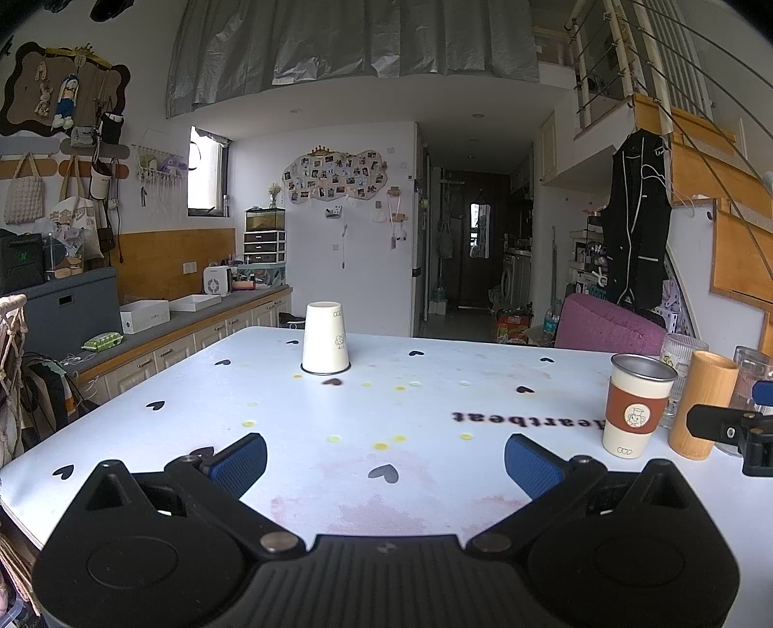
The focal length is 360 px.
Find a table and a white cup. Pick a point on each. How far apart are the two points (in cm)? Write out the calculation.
Table: pixel (435, 377), depth ~ 55.1 cm
White cup: pixel (324, 338), depth ~ 54.1 cm
Gap in the image plane ~ 17.8 cm
Depth gap = 55.1 - 54.1 = 1.0 cm
Total distance = sqrt(gap in the image plane**2 + depth gap**2) = sqrt(17.8**2 + 1.0**2) = 17.8 cm
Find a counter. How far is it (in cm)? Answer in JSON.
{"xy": [160, 329], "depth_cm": 160.6}
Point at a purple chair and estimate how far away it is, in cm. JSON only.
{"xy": [608, 326], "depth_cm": 102.6}
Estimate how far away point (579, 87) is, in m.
1.36
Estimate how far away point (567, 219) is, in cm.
235.9
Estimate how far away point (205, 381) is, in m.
0.50
